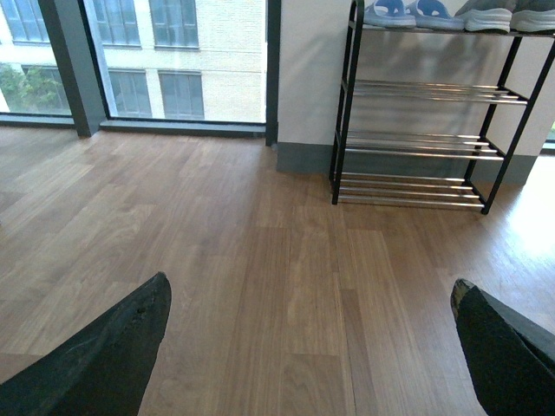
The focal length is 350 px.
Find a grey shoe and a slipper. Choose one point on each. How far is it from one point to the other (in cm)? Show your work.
Grey shoe: pixel (482, 15), depth ≈ 80.6 cm
Slipper: pixel (386, 13), depth ≈ 82.8 cm
Gap across the image ≈ 22.0 cm
Depth gap = 82.8 − 80.6 = 2.2 cm
Straight-line distance = √(gap across the image² + depth gap²) = √(22.0² + 2.2²) = 22.1 cm
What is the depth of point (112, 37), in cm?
151.3
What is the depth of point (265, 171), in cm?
129.9
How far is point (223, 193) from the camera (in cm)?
115.4
